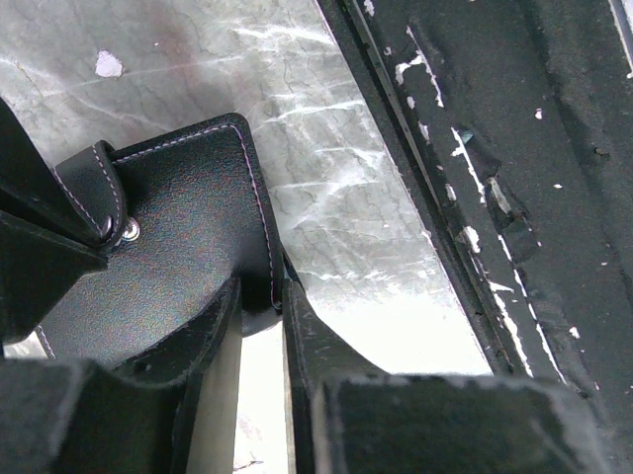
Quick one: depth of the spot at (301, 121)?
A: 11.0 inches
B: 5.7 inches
B
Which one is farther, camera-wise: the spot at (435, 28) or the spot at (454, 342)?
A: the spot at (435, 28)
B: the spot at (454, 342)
B
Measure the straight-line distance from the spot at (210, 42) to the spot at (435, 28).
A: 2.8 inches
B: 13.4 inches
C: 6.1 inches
A
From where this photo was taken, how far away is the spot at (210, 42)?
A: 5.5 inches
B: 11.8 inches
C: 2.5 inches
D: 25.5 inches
A
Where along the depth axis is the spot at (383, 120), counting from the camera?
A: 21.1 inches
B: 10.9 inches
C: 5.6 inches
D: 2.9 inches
C
